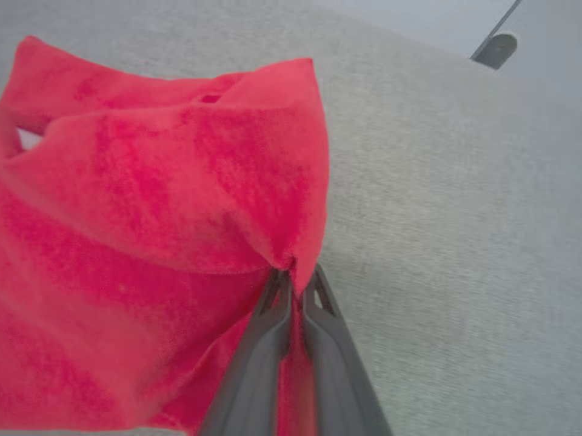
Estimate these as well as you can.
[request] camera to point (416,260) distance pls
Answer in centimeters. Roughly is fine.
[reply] 19 cm
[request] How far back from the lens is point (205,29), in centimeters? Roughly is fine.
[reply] 22 cm
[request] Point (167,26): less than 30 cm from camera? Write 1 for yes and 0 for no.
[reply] 1
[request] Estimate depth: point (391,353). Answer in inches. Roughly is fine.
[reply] 7 in
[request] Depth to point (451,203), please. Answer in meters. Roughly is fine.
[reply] 0.21 m
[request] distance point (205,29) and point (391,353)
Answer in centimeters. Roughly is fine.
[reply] 26 cm
